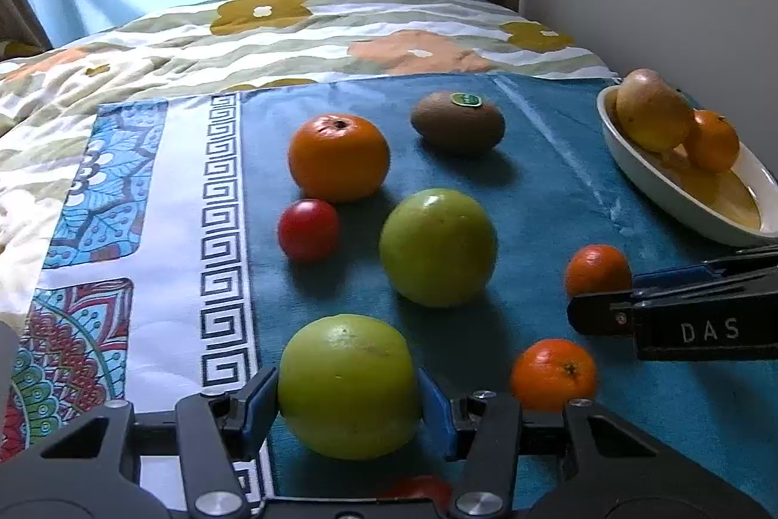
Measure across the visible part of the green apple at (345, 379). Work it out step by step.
Actual size ≈ 4.8 cm
Edges: (335, 315), (359, 460)
Size in pixels = √((359 - 335)² + (460 - 315)²) = 147 px
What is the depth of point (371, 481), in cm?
15.8
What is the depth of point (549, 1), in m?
1.148
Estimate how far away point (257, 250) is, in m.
0.235
